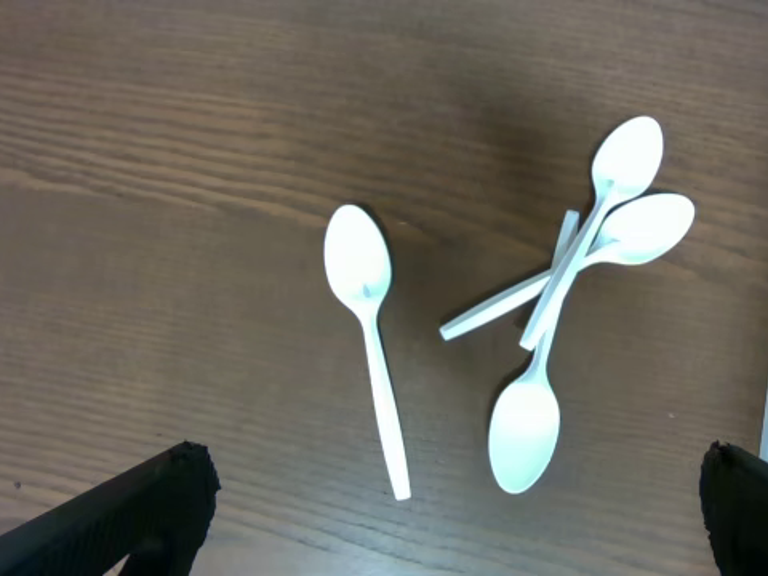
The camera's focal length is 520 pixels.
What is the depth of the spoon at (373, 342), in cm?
29.6
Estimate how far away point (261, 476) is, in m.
0.28
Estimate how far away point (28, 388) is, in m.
0.29
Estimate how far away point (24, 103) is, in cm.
33.8
